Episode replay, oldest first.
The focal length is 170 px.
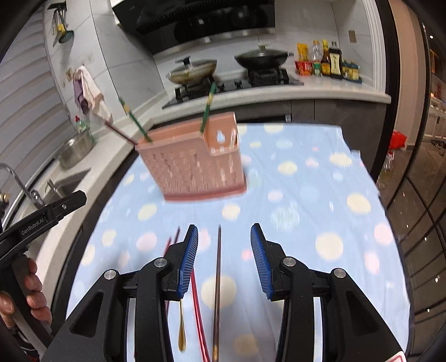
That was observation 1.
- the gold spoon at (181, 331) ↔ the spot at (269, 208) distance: 25.4 cm
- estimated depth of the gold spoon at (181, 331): 17.6 cm
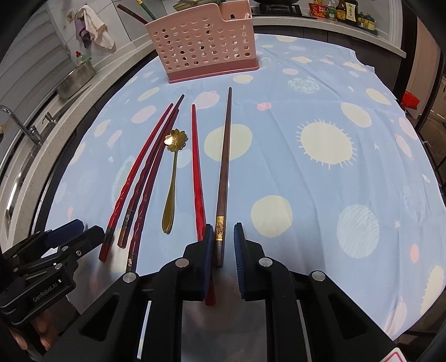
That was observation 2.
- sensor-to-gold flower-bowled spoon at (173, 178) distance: 17.1 cm
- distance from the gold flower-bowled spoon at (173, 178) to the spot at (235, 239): 9.4 cm
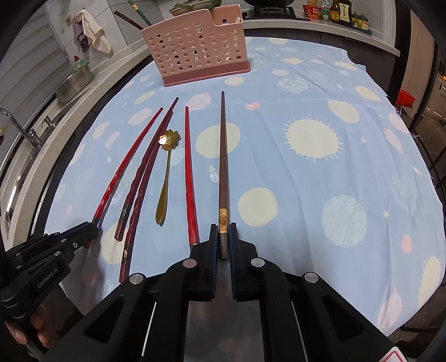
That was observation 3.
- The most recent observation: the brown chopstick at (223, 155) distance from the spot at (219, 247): 9.4 cm
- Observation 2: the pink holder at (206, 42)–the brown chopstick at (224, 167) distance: 23.8 cm
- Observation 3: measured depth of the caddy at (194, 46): 23.3 cm
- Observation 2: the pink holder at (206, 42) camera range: 21.8 cm
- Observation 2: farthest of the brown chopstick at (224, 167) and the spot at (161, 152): the spot at (161, 152)
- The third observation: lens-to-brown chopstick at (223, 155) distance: 17.5 cm
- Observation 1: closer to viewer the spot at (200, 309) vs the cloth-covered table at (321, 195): the spot at (200, 309)
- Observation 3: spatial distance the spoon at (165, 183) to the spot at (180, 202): 3.2 cm
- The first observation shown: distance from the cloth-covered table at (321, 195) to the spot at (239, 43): 120.8 cm
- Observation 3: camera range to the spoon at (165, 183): 17.5 cm
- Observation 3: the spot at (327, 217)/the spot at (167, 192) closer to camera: the spot at (327, 217)
